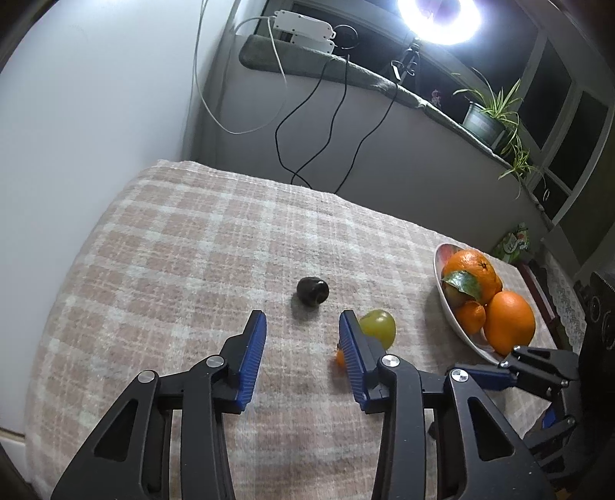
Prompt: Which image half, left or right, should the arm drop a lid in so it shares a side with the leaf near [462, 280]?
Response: right

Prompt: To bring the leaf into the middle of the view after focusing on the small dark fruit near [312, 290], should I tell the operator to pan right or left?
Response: right

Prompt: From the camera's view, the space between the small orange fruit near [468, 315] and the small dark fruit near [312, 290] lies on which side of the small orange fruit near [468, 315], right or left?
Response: left

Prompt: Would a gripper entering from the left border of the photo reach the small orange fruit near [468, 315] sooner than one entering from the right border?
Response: no

